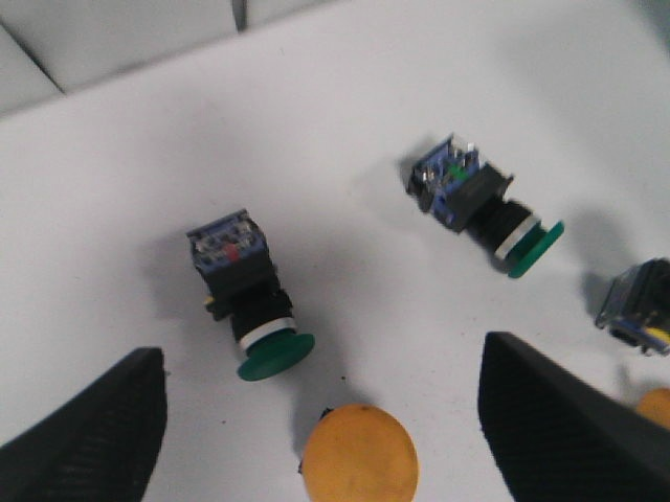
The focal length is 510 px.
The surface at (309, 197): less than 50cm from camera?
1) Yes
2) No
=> 1) Yes
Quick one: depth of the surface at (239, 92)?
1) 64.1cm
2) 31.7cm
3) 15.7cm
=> 2) 31.7cm
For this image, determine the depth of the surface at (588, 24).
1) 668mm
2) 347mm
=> 2) 347mm
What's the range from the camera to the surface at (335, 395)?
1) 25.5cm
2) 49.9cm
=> 1) 25.5cm
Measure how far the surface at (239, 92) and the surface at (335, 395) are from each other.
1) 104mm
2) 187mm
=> 2) 187mm
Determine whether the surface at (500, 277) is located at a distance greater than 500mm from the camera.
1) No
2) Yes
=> 1) No
